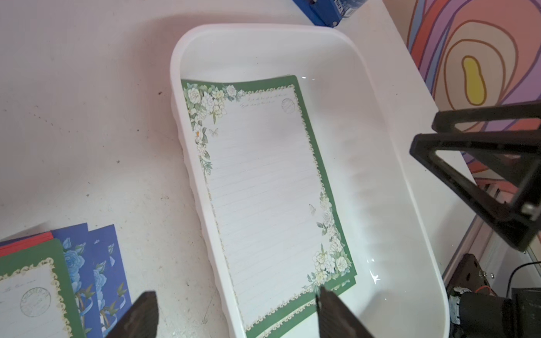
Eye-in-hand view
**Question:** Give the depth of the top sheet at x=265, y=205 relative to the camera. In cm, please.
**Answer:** about 29.4 centimetres

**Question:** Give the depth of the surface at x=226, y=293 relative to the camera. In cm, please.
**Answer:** about 18.5 centimetres

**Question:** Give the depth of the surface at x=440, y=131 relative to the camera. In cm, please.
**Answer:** about 24.3 centimetres

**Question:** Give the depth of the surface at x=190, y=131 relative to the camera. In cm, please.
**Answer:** about 19.3 centimetres

